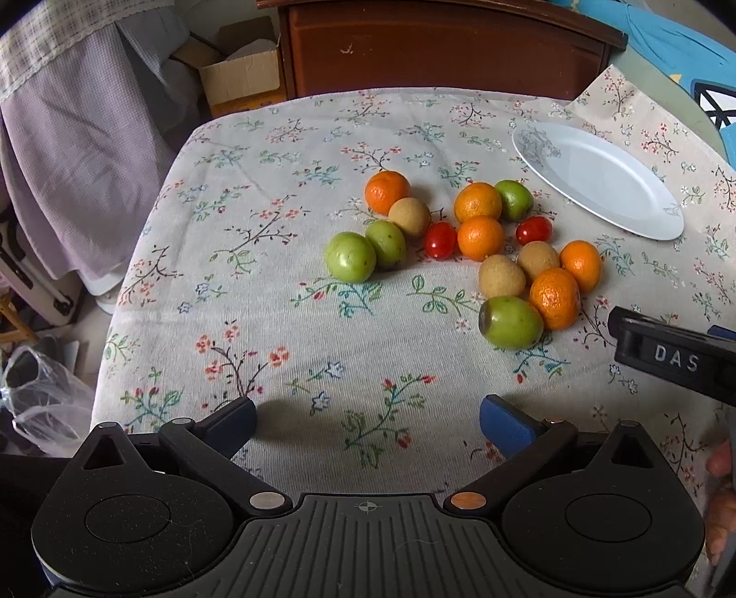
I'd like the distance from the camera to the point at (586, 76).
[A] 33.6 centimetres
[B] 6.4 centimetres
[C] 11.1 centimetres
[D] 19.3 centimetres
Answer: [A] 33.6 centimetres
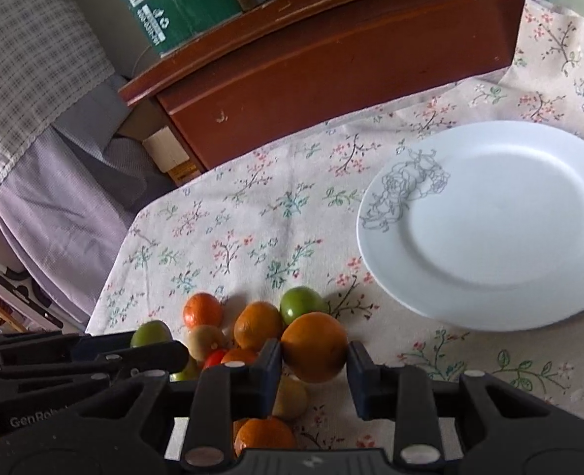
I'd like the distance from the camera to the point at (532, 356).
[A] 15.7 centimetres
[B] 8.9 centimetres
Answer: [A] 15.7 centimetres
